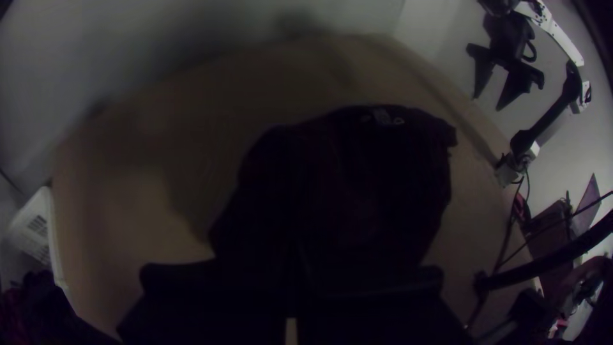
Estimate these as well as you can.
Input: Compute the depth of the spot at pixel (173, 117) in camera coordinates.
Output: Depth: 368mm.
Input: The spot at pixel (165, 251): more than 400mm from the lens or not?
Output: No.
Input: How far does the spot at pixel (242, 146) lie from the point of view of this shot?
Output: I'd say 347mm.
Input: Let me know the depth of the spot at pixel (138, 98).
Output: I'd estimate 392mm.
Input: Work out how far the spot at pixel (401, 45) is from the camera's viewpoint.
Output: 709mm.
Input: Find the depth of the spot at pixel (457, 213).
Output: It's 323mm away.
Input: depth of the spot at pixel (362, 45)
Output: 625mm.
